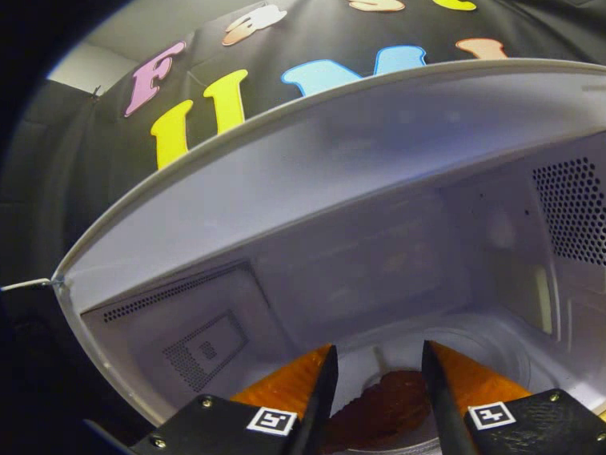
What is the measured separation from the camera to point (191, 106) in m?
0.582

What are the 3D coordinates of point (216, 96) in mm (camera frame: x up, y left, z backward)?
(371, 246, -564)

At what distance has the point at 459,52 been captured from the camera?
0.420 metres

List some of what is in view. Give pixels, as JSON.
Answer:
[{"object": "brown food", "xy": [382, 413]}, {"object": "open microwave", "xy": [371, 185]}]

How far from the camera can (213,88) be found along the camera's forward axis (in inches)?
22.56

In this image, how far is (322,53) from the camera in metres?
0.504

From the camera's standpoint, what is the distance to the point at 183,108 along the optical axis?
1.935 feet

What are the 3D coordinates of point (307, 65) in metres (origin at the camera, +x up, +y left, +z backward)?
(0.433, 0.025, -0.508)

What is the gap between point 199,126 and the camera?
56.2cm

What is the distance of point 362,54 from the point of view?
478 mm

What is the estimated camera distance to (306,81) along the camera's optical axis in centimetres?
50.1
